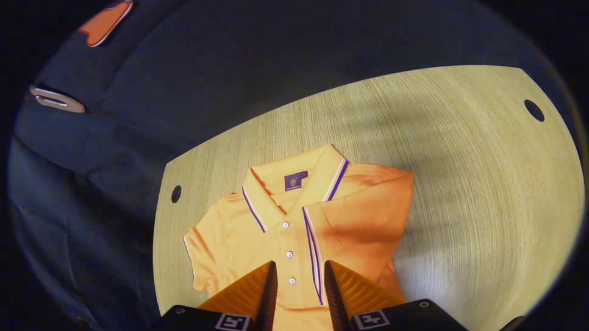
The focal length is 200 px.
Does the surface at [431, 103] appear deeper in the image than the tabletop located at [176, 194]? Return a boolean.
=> false
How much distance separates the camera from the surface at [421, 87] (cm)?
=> around 26.3 centimetres
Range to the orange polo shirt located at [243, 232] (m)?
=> around 0.286 metres
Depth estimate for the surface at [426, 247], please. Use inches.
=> around 6.5 inches
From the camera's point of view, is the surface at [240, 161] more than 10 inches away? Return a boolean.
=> true
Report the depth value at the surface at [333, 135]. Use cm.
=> around 30.4 centimetres
